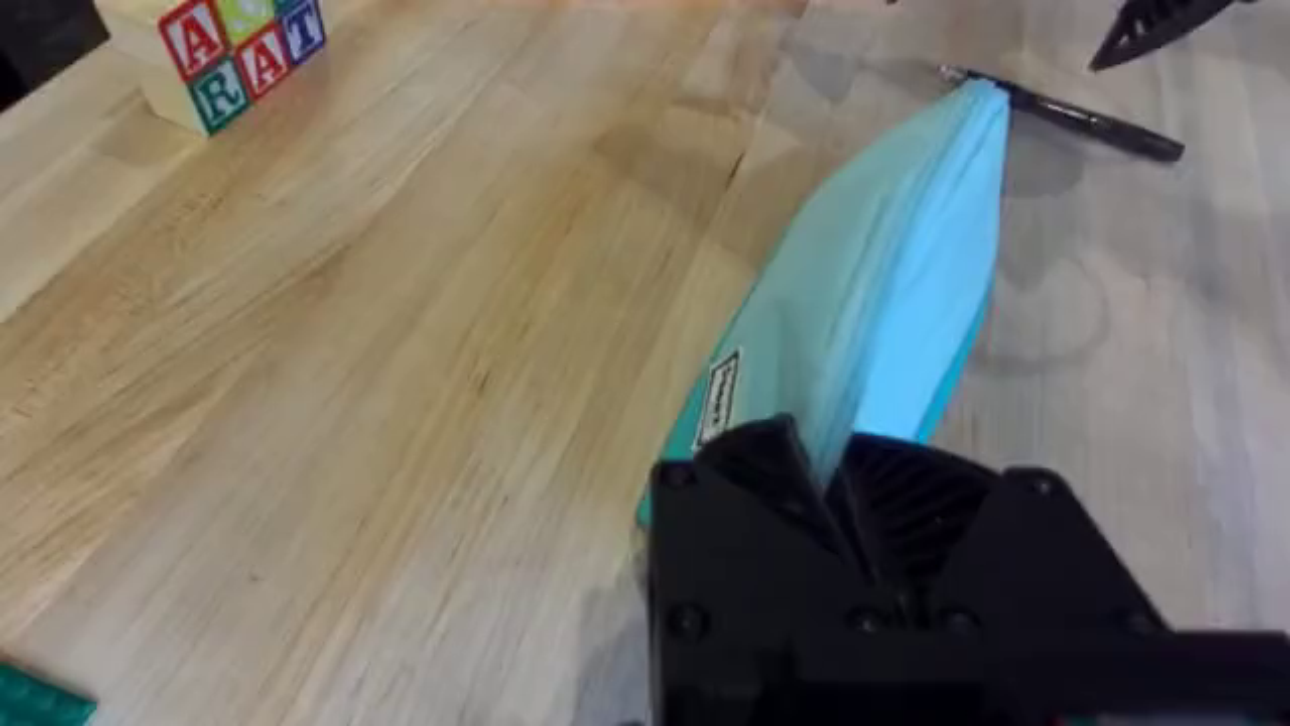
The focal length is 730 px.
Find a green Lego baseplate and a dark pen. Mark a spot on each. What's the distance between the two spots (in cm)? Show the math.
Green Lego baseplate: at (33, 696), depth: about 20.9 cm
Dark pen: at (1085, 122), depth: about 42.1 cm
Offset in the image plane: about 48.9 cm
Depth offset = 42.1 - 20.9 = 21.2 cm
Straight-line distance = sqrt(offset in the image plane^2 + depth offset^2) = sqrt(48.9^2 + 21.2^2) = 53.3 cm
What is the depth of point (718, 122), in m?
0.390
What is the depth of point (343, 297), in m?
0.302
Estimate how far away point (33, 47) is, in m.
1.590
